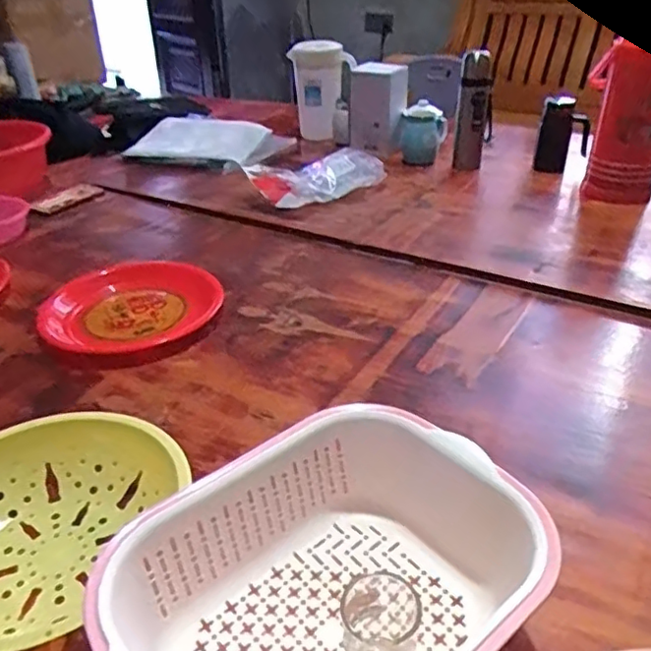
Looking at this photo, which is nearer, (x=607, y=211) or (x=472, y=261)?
(x=472, y=261)

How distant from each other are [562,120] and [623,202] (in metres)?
0.276

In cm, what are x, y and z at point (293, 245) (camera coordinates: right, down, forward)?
(-5.7, -14.2, 108.2)

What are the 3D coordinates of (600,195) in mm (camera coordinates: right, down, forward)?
(543, -257, 1203)

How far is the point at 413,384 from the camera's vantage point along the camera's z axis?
0.761 m

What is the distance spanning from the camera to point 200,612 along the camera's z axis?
489mm

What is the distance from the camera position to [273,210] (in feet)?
4.009

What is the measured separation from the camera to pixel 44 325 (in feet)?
2.815

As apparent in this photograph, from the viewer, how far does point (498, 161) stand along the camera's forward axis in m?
1.441

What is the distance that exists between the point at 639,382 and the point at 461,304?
0.267 metres

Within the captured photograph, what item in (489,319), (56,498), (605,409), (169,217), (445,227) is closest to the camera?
(56,498)

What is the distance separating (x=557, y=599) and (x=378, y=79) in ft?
4.206

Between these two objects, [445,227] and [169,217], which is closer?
[445,227]

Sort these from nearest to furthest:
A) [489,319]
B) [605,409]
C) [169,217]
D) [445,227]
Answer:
1. [605,409]
2. [489,319]
3. [445,227]
4. [169,217]

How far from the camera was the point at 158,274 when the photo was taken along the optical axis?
3.281 feet

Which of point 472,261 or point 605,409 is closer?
point 605,409

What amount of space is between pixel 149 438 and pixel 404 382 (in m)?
0.317

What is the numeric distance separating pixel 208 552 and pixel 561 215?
1128 millimetres

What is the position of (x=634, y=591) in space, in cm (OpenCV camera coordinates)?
(25.9, 22.3, 51.0)

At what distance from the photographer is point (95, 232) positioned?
1219 millimetres

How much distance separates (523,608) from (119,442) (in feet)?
1.382

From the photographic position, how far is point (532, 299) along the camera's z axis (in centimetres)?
92.8

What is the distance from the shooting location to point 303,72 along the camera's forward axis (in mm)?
1570
